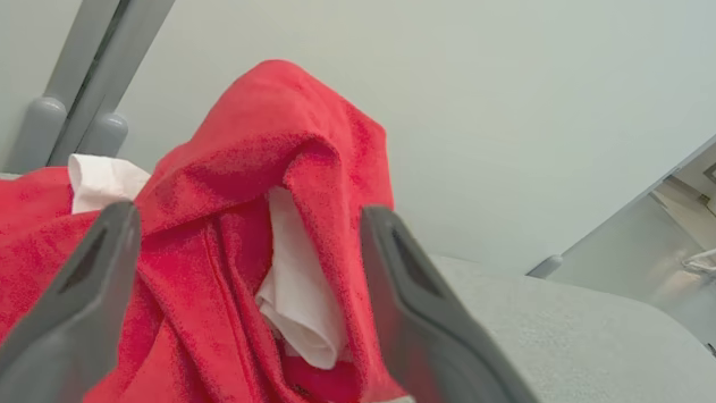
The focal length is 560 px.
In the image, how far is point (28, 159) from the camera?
55.7 centimetres

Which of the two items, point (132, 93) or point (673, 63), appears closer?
point (132, 93)

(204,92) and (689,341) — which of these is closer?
(204,92)

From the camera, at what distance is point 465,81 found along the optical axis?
76.5cm

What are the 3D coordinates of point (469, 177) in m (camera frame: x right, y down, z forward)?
(0.168, -0.038, 0.930)

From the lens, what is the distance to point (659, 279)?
311.2 cm

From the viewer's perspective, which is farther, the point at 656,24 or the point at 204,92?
the point at 656,24

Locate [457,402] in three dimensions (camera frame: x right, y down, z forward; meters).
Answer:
(0.012, 0.025, 0.074)

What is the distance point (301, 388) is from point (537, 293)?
0.515 meters

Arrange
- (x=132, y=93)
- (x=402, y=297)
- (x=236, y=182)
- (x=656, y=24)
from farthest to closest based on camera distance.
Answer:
1. (x=656, y=24)
2. (x=132, y=93)
3. (x=236, y=182)
4. (x=402, y=297)

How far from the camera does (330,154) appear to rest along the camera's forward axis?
6.76 inches

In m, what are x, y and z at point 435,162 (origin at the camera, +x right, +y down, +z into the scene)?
(0.110, -0.057, 0.870)

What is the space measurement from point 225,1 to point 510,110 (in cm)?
46.2

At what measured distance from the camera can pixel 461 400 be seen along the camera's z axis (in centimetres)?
7.4

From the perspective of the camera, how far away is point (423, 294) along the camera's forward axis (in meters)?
0.090

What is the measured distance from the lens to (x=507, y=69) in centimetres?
78.1

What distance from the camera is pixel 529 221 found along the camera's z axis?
110.5 cm

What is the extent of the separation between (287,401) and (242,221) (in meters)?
0.059

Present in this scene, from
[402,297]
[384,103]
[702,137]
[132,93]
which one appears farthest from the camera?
[702,137]

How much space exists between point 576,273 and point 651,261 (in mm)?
1096

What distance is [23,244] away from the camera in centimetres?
17.3

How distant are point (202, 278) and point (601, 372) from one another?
0.517m

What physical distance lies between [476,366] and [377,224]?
1.39 inches
